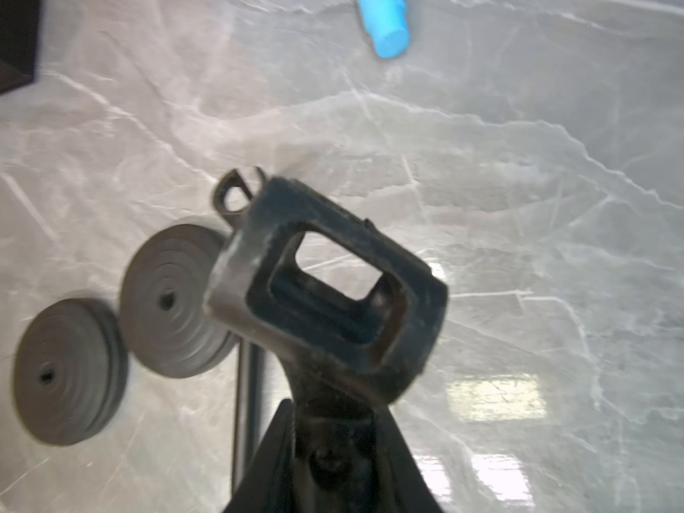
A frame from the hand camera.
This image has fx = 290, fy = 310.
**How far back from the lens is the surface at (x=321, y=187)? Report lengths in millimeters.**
221 mm

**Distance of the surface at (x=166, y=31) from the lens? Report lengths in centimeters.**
27.6 cm

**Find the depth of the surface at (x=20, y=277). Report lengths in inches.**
11.0 in

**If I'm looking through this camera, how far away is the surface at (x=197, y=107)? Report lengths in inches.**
10.1 in

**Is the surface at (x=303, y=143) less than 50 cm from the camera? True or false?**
True

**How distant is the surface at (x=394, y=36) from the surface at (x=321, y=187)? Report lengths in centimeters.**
11.1 cm

